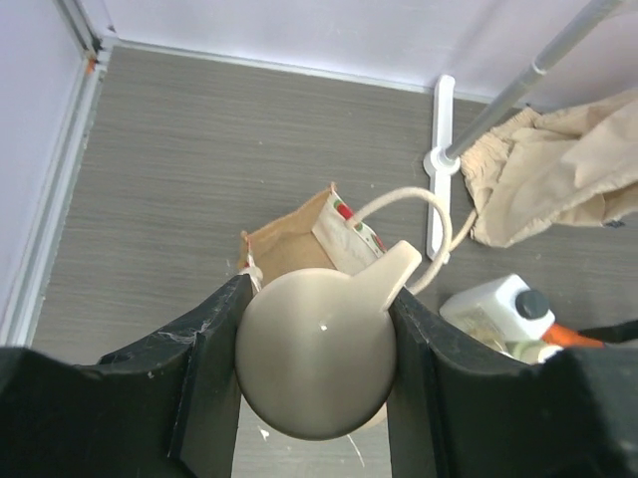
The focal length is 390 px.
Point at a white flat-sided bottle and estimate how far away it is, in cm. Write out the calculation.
Position in the image: (501, 311)
Endpoints: (486, 284), (506, 341)
Size in the image = √((506 - 486)² + (341 - 284)²) = 60 px
Physical size ≈ 7.9 cm
Depth = focal length × physical size / size in the image = 390 × 7.9 / 60 = 51.4 cm
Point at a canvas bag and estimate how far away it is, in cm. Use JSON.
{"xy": [561, 166], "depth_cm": 51.5}
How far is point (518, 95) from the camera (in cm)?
49.7
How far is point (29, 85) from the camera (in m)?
0.551
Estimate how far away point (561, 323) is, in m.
0.650
